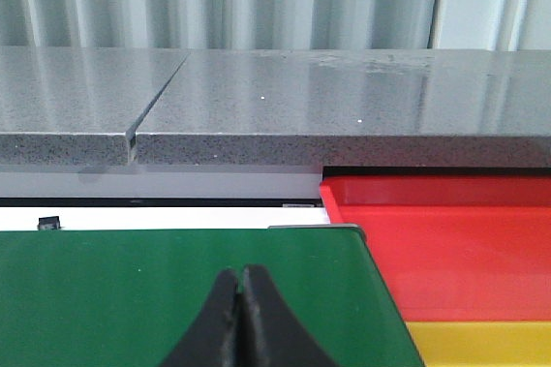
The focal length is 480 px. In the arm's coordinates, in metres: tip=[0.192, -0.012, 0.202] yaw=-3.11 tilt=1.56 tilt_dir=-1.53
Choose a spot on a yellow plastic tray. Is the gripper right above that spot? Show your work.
Yellow plastic tray: pixel (491, 365)
Where the gripper would land: below the picture
Offset right in the picture ≈ 0.174 m
Offset up in the picture ≈ 0.174 m
Picture right, in the arm's axes = (cos(yaw), sin(yaw)) = (cos(-3.11), sin(-3.11)) = (-1.000, -0.032)
Picture up, in the arm's axes = (-sin(yaw), cos(yaw)) = (0.032, -1.000)
Move = offset right × picture right + offset up × picture up = 0.174 × (-1.000, -0.032) + 0.174 × (0.032, -1.000) = (-0.168, -0.180) m
Goal = tip + move = (0.192, -0.012) + (-0.168, -0.180) = (0.024, -0.192) m
Length of the move = √((-0.168)² + (-0.180)²) = 0.246 m
Lined up (within 0.02 m)? 0.246 ≥ 0.02, so no
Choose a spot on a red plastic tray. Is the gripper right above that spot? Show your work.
Red plastic tray: pixel (459, 244)
Where the gripper would land: below the picture
Offset right in the picture ≈ 0.219 m
Offset up in the picture ≈ 0.337 m
Picture right, in the arm's axes = (cos(yaw), sin(yaw)) = (cos(-3.11), sin(-3.11)) = (-1.000, -0.032)
Picture up, in the arm's axes = (-sin(yaw), cos(yaw)) = (0.032, -1.000)
Move = offset right × picture right + offset up × picture up = 0.219 × (-1.000, -0.032) + 0.337 × (0.032, -1.000) = (-0.208, -0.344) m
Goal = tip + move = (0.192, -0.012) + (-0.208, -0.344) = (-0.016, -0.356) m
Length of the move = √((-0.208)² + (-0.344)²) = 0.402 m
Lined up (within 0.02 m)? 0.402 ≥ 0.02, so no
